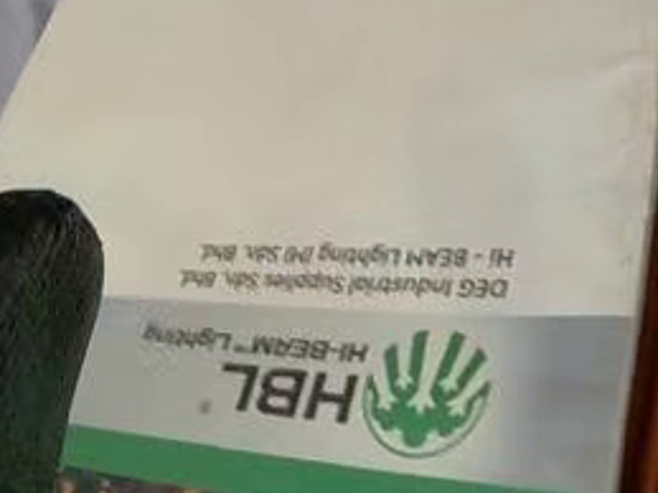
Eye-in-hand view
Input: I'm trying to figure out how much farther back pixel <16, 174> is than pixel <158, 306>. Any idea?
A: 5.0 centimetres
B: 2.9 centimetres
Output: A: 5.0 centimetres
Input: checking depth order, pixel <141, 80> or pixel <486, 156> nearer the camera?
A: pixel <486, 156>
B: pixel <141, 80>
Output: A: pixel <486, 156>
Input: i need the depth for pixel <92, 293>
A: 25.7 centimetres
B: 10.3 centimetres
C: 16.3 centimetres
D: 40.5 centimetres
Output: B: 10.3 centimetres
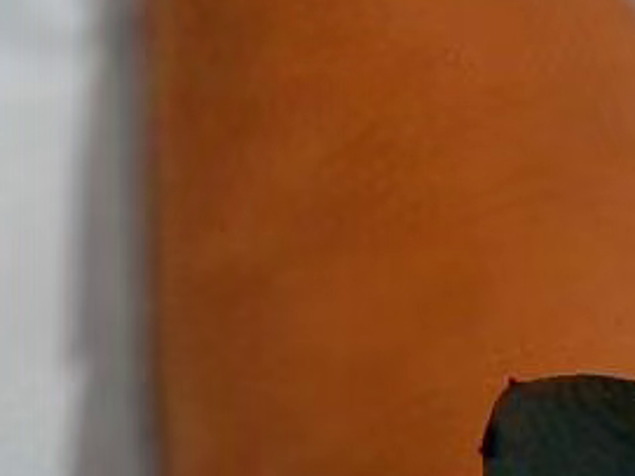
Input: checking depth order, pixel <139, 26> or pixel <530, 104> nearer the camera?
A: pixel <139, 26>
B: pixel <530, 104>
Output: B: pixel <530, 104>
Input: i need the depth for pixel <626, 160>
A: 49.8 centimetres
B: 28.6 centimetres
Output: B: 28.6 centimetres
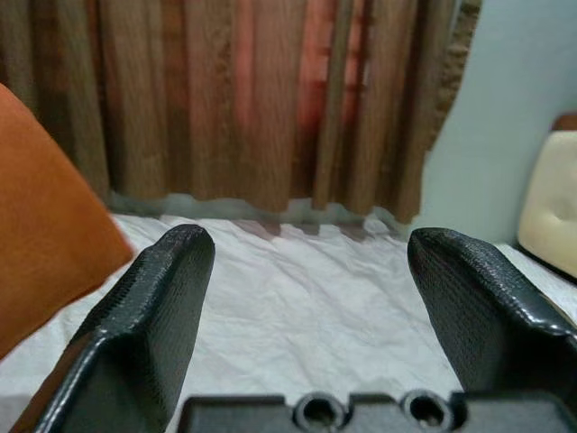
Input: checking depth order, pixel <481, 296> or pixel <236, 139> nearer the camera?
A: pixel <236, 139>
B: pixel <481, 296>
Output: B: pixel <481, 296>
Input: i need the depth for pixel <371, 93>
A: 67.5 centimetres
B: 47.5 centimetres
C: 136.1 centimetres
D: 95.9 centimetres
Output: D: 95.9 centimetres
